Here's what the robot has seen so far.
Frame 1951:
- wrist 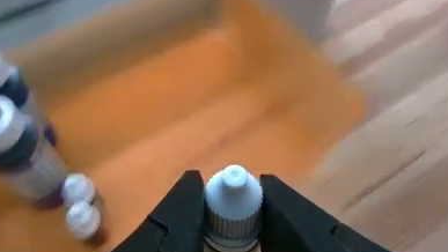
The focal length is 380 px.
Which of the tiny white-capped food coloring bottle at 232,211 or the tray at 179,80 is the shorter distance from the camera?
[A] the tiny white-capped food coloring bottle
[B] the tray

[A]

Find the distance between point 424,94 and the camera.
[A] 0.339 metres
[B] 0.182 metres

[A]

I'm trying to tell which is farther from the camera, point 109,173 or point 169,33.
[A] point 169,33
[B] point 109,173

[A]

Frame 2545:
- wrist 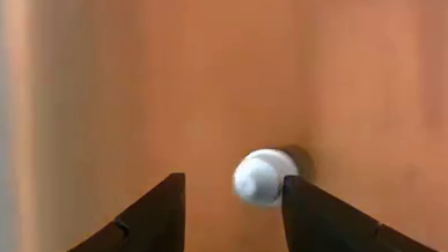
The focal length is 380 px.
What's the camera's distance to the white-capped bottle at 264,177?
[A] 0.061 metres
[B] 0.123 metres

[B]

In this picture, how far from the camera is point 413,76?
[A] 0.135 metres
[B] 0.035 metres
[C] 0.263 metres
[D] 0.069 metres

[A]

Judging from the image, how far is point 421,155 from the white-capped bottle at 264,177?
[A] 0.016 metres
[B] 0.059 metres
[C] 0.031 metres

[B]

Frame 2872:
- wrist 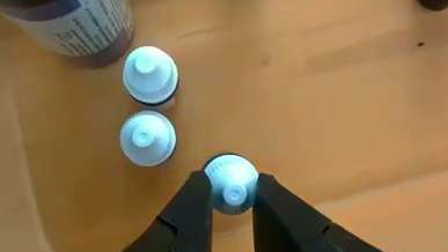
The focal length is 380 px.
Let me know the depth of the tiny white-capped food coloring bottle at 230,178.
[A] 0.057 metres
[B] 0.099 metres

[B]

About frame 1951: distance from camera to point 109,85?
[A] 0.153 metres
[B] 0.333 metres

[B]

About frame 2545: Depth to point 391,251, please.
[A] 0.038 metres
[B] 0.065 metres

[B]

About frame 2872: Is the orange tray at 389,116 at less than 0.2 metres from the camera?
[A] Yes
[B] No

[A]

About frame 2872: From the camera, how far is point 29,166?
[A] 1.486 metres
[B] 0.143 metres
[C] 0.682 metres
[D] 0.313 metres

[B]

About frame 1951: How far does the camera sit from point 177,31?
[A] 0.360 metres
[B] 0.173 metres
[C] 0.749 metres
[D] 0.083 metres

[A]

